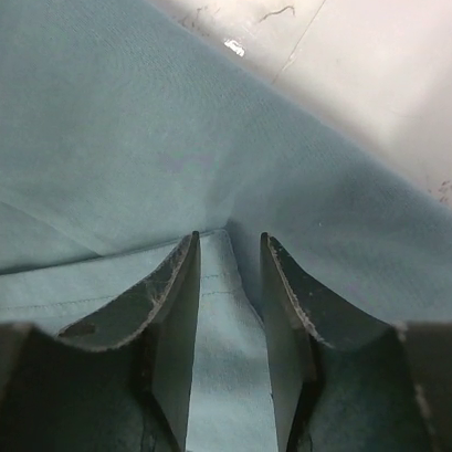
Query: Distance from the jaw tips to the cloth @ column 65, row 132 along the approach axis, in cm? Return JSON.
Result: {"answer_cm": 4.6}
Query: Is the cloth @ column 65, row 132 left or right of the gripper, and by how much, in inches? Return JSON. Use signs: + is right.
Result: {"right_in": -2.5}
